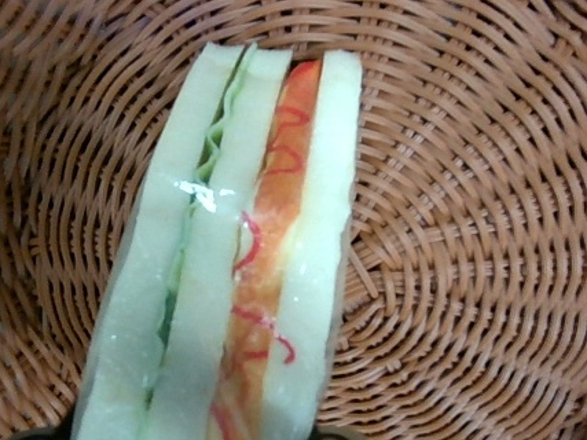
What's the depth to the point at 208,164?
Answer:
12.9 cm.
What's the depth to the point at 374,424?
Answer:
20.2 cm.
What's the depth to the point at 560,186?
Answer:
17.7 cm.
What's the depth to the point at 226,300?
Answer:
11.4 cm.
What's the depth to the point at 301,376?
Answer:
11.0 cm.
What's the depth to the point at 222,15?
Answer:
16.9 cm.
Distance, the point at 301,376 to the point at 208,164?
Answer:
5.4 cm.
